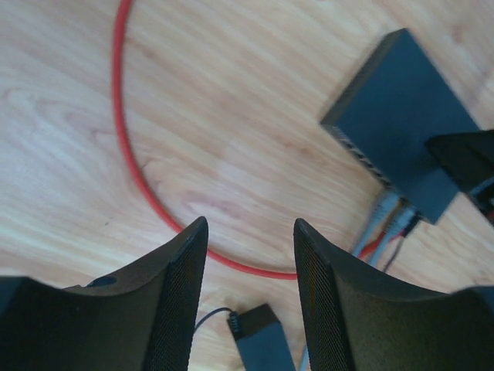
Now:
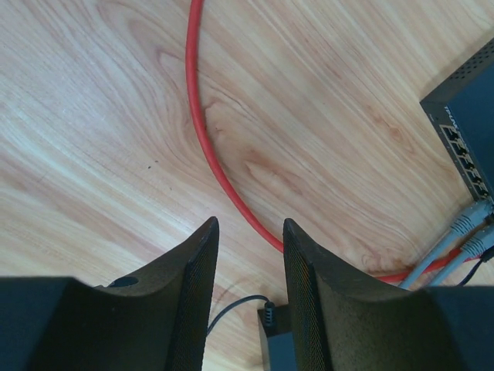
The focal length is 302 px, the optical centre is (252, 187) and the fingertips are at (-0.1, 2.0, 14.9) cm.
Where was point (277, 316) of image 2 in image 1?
[242, 322]
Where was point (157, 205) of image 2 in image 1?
[120, 252]
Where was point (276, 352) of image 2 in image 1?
[248, 353]
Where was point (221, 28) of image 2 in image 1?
[143, 104]
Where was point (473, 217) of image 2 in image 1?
[385, 204]
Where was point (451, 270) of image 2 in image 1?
[381, 250]
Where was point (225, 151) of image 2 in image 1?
[167, 196]
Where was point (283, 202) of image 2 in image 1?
[226, 227]
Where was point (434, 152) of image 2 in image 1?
[341, 159]
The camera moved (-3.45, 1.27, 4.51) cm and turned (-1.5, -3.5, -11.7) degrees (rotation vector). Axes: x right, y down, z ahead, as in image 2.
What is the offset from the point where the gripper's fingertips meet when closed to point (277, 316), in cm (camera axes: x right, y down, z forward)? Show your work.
Same point in image 1: (242, 322)
Lens distortion: small
Corrected for the turn = (242, 322) rotated by (1.5, 3.5, 11.7) degrees = (234, 309)
Shift in x = 234 − 277 = -43 px
Pixels from centre = 234 − 252 = -18 px
Depth = (focal length × move right − pixels from centre × move ahead) / shift = (302 × (-3.45) − (-18) × 4.51) / (-43) = (-1041.9 − (-81.18)) / (-43) = -960.72 / (-43) = 22.3 cm
Right of the camera = (x − centre x) × depth / focal length = (277 − 252) × 22.3 / 302 = 1.8 cm
Down from the camera = (y − centre y) × depth / focal length = (316 − 187) × 22.3 / 302 = 9.5 cm
Offset = (right, down, depth) − fingertips = (1.8, 9.5, 22.3) − (-0.1, 2.0, 14.9) = (1.9, 7.5, 7.4) cm
Would the fingertips close on that exact spot? no
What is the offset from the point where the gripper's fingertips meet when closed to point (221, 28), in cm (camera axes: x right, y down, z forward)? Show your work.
Same point in image 1: (143, 104)
Lens distortion: small
Corrected for the turn = (143, 104) rotated by (1.5, 3.5, 11.7) degrees = (182, 79)
Shift in y = 79 − 28 = 51 px
Pixels from centre = 79 − 187 = -108 px
Depth = (focal length × move down − pixels from centre × move ahead) / shift = (302 × 1.27 − (-108) × 4.51) / 51 = (383.54 − (-487.08)) / 51 = 870.62 / 51 = 17.1 cm
Right of the camera = (x − centre x) × depth / focal length = (221 − 252) × 17.1 / 302 = -1.8 cm
Down from the camera = (y − centre y) × depth / focal length = (28 − 187) × 17.1 / 302 = -9.0 cm
Offset = (right, down, depth) − fingertips = (-1.8, -9.0, 17.1) − (-0.1, 2.0, 14.9) = (-1.7, -11.0, 2.2) cm
Would the fingertips close on that exact spot? no
